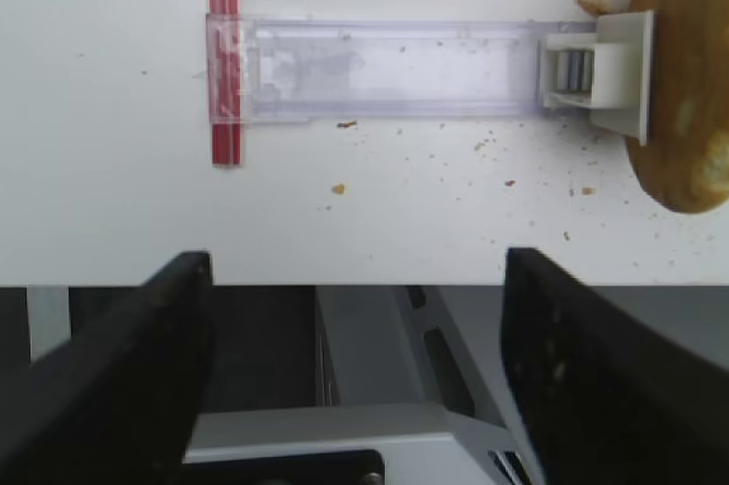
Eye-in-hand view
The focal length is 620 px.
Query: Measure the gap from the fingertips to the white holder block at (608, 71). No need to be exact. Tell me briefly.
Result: 11 cm from the fingertips.
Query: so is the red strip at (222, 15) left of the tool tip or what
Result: Yep
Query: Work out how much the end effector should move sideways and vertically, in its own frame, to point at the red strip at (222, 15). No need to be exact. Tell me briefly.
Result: Go 5 cm to the left and 3 cm up.
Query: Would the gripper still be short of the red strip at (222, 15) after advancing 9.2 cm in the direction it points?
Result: Yep
